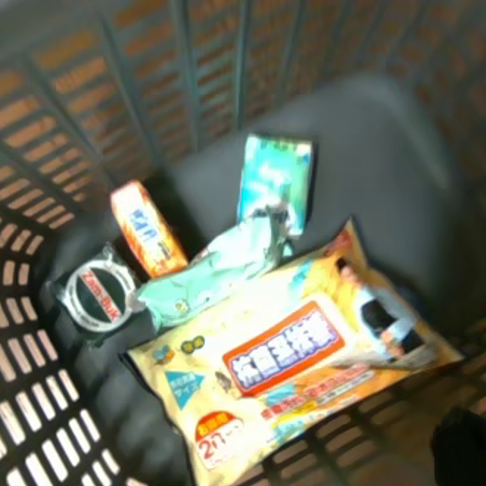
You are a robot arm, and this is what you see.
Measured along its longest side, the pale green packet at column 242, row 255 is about one hundred nineteen millimetres.
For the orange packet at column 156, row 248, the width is thirty-one millimetres.
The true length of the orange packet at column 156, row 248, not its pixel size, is seventy-two millimetres.
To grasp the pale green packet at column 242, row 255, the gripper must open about thirty-eight millimetres.
